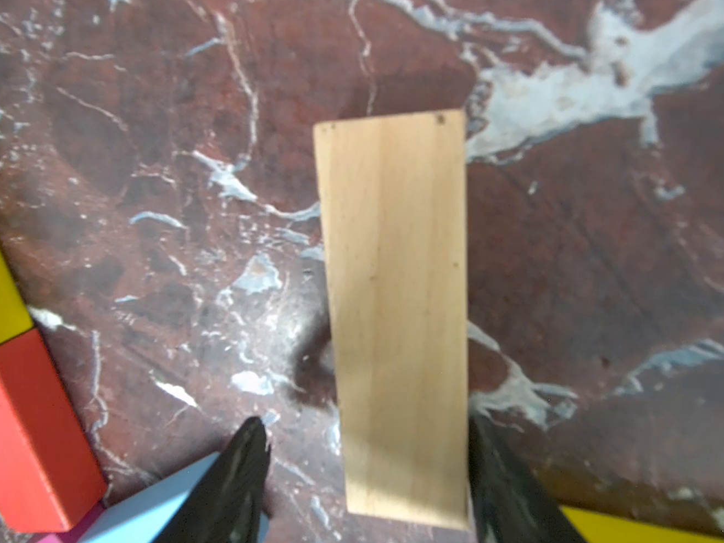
1. So if I just push forward from here, do I pass within 20 mm of the plain-wood bar? Yes or no?
No.
2. Tell me how to nudge the arm so it's aiming right at the light-blue block near (140, 515).
67 mm to the left, then 35 mm down.
3. distance from fingertips to the red block near (15, 430)?
Approx. 110 mm.
